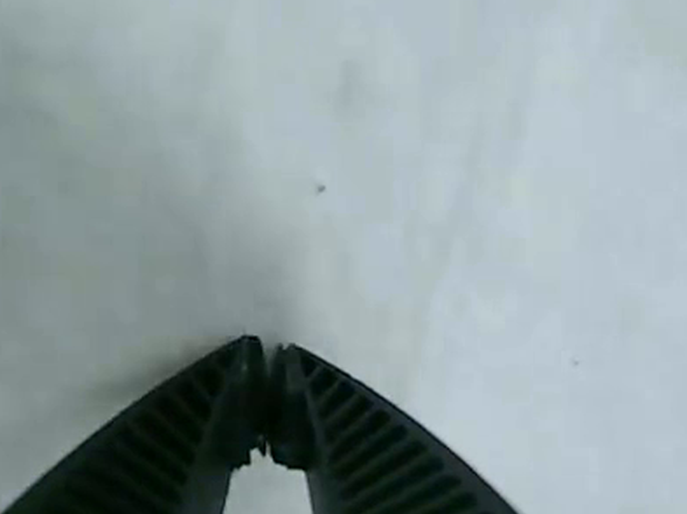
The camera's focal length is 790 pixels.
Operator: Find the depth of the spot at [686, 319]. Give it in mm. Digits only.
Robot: 173
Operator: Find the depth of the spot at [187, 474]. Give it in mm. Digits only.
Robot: 102
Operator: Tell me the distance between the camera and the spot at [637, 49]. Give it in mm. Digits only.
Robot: 150
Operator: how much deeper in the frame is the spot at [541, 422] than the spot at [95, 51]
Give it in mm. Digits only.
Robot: 43
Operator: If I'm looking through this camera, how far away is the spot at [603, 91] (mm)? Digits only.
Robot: 151
